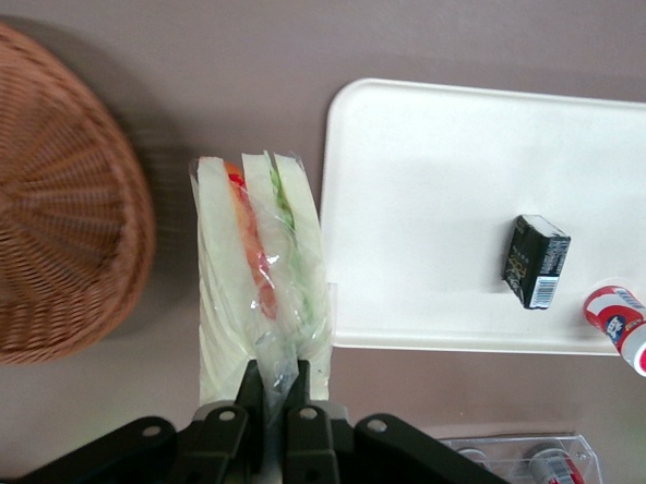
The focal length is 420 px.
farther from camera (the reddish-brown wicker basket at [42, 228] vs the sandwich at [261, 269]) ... The reddish-brown wicker basket
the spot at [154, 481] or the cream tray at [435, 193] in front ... The spot at [154, 481]
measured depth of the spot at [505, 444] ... 0.53 m
